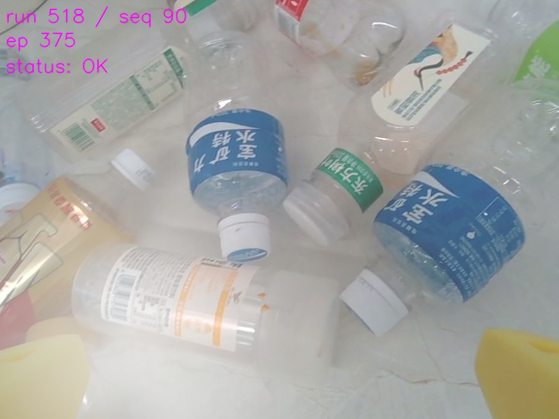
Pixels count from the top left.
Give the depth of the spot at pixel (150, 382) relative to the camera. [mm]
250 millimeters
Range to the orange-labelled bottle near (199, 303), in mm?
203 millimeters
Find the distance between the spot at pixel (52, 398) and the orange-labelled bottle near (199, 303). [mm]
123 millimeters
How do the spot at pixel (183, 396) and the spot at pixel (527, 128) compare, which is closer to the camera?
the spot at pixel (527, 128)
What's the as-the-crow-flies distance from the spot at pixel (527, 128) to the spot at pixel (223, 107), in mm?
173 millimeters
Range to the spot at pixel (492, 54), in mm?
221 millimeters
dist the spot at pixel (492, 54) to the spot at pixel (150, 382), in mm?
287 millimeters
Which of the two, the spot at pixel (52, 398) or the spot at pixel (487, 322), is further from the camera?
the spot at pixel (487, 322)
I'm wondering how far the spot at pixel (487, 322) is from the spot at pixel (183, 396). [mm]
186 millimeters
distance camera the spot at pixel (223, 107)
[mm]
249 millimeters
